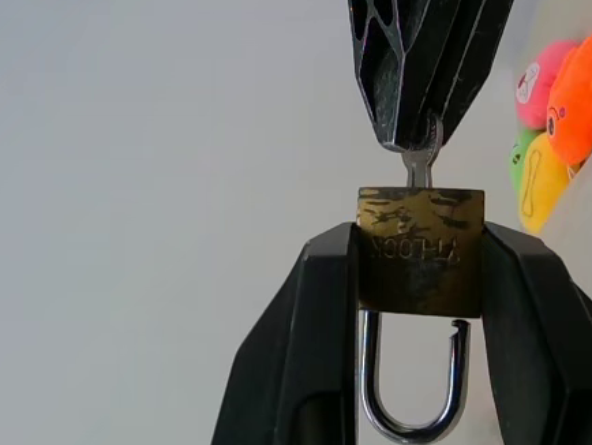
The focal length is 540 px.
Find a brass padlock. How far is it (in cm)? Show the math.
Location: (419, 232)
Edge pixels: (416, 313), (421, 189)
Size in the image = √((421 - 416)² + (313 - 189)²) = 124 px
Actual size ≈ 2.3 cm
Distance from the camera = focal length × actual size / size in the image = 540 × 2.3 / 124 = 10.0 cm
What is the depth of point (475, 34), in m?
0.09
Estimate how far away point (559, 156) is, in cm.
46.2
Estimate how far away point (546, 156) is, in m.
0.49
